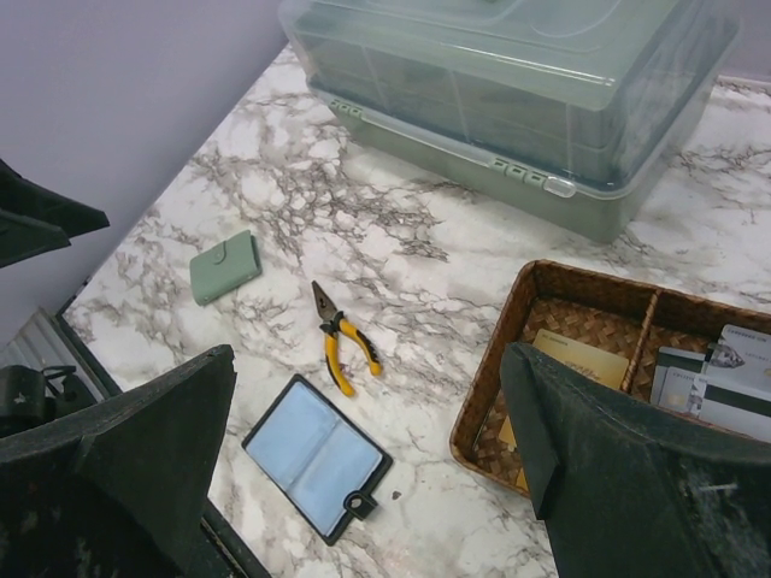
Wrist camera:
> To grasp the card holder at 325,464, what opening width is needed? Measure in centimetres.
10.2
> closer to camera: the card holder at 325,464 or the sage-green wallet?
card holder
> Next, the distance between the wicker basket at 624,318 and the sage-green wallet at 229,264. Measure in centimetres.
49.8
